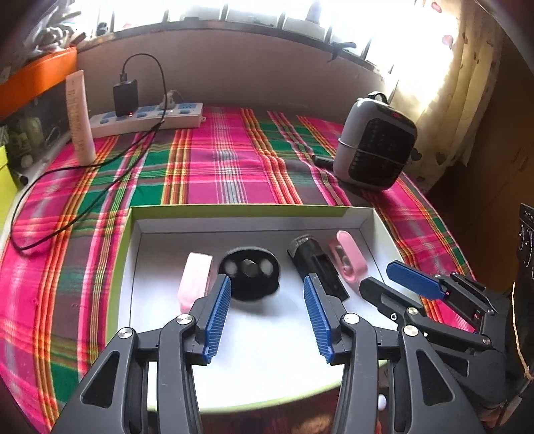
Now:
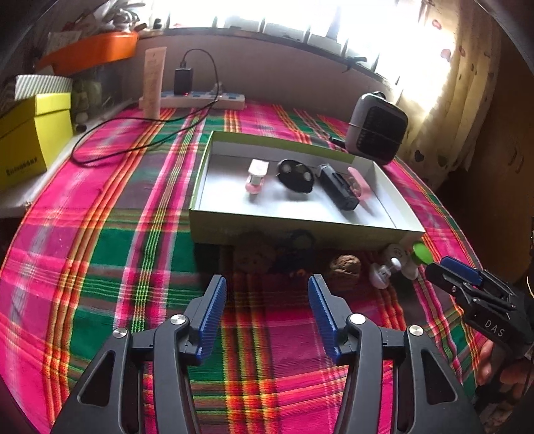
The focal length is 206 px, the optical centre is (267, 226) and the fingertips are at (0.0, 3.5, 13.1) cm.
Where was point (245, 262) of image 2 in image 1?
out of view
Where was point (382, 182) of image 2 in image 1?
[383, 243]
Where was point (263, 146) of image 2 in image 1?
[211, 217]
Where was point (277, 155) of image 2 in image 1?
[232, 224]
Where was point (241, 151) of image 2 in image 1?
[181, 227]
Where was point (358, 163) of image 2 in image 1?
[352, 214]
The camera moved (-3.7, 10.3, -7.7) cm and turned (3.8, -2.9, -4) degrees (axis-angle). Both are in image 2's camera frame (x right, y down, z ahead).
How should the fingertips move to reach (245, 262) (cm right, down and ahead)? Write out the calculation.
Match in image 1: out of view, so can't triangulate
Estimated depth ≈ 14.0 cm
Right of the camera = (x - centre x) · depth / focal length = (245 - 267) · 14.0 / 206 = -1.5 cm
Down from the camera = (y - centre y) · depth / focal length = (262 - 226) · 14.0 / 206 = 2.4 cm
From the fingertips = (right, down, depth) - fingertips = (-1.5, 2.4, 14.0) - (0.0, 3.5, 13.1) = (-1.5, -1.1, 0.9) cm
If I closed now, would that point be between the fingertips? maybe
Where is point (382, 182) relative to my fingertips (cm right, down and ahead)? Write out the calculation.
Match in image 1: (383, 243)
Lens distortion: too large to triangulate
Estimated depth ≈ 25.8 cm
Right of the camera ≈ 16.7 cm
Down from the camera ≈ -6.4 cm
From the fingertips = (right, down, depth) - fingertips = (16.7, -6.4, 25.8) - (0.0, 3.5, 13.1) = (16.7, -9.9, 12.7) cm
If I closed now, would that point be between the fingertips? no
